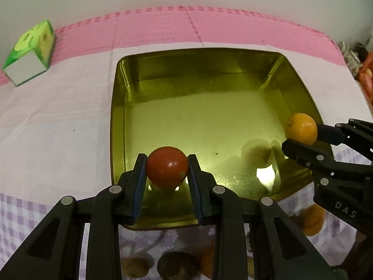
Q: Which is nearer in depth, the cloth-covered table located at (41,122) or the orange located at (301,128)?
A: the orange
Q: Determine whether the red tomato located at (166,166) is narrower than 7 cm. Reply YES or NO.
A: YES
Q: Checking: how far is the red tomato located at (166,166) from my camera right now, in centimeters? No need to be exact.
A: roughly 10 cm
